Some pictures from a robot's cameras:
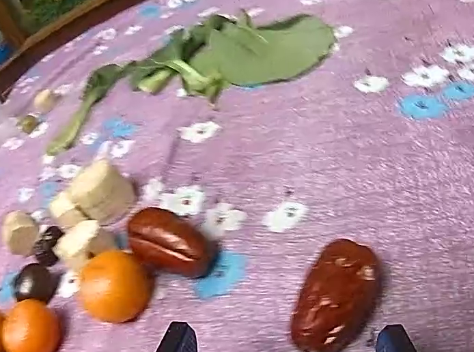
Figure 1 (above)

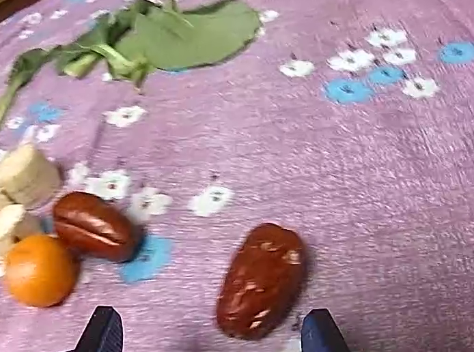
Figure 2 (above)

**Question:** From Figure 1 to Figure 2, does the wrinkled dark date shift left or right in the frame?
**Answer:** Left.

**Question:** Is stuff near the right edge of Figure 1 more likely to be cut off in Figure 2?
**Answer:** No.

